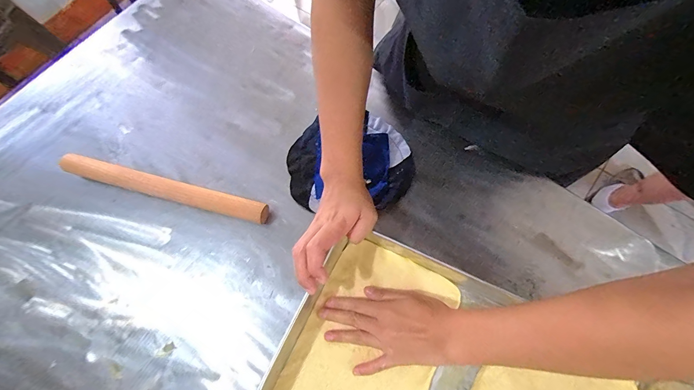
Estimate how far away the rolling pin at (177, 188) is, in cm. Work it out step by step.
Edge pixels: (59, 161), (268, 215)
Physical size ~ 30.3 cm
Size in pixels = sqrt((268 - 59)**2 + (215 - 161)**2) = 216 px
Focal length ~ 320 px
Depth = focal length * physical size / size in pixels = 320 * 30.3 / 216 = 44.9 cm
